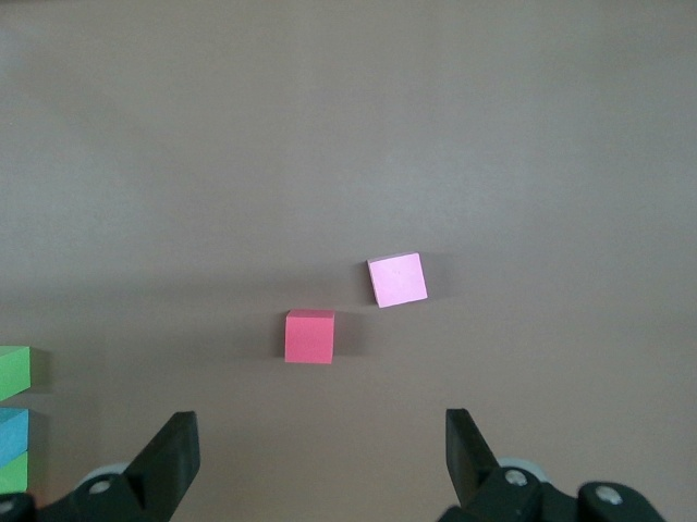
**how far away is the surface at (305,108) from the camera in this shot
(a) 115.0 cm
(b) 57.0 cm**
(b)

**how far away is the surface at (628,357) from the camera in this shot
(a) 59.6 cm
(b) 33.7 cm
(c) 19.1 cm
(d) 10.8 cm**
(a)

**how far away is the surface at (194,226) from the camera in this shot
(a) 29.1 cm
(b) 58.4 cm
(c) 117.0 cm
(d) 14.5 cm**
(b)

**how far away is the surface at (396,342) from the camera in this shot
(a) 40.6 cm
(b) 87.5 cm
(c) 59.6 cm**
(c)

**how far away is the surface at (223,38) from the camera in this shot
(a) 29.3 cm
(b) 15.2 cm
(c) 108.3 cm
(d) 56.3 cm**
(d)

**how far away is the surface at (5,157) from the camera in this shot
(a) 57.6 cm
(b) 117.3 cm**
(a)

